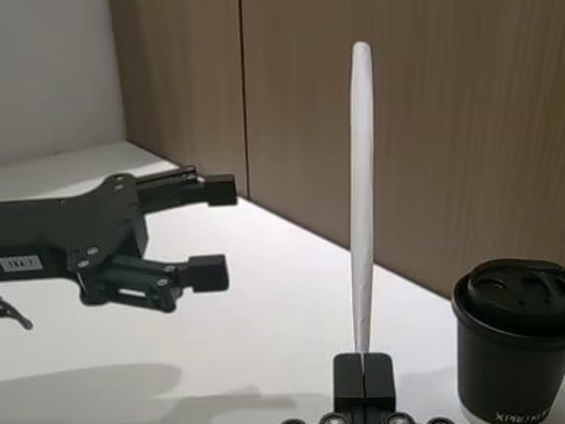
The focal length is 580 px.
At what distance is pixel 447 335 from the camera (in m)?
0.496

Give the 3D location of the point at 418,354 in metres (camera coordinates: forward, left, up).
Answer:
(0.473, -0.115, -0.121)

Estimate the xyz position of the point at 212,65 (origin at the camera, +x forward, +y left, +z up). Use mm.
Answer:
(769, 90, 191)

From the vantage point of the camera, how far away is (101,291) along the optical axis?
0.978 feet

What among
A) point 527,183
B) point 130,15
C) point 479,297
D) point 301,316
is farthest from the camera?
point 130,15

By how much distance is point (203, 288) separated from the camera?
0.301 meters

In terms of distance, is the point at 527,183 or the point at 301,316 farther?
the point at 301,316

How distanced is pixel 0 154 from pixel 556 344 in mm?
890

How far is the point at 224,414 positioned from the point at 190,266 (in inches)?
6.77

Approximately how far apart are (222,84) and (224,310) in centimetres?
34.1

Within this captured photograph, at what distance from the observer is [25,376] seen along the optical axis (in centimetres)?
46.7

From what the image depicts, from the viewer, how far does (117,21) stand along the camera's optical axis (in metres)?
0.957

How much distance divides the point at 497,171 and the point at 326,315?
0.652ft

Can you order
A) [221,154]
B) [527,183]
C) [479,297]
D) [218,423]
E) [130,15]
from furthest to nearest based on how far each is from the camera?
[130,15] > [221,154] > [527,183] > [218,423] > [479,297]

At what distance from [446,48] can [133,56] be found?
0.609m

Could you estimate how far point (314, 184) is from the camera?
672 mm

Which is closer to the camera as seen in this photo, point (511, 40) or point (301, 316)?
point (511, 40)

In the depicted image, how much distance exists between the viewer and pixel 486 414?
1.245 ft

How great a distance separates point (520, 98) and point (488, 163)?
0.061 metres

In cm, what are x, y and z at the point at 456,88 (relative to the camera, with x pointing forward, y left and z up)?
(48.2, -14.7, 10.4)

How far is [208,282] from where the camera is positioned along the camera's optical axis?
300 mm

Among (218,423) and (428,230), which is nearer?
(218,423)

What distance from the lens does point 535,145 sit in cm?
43.8
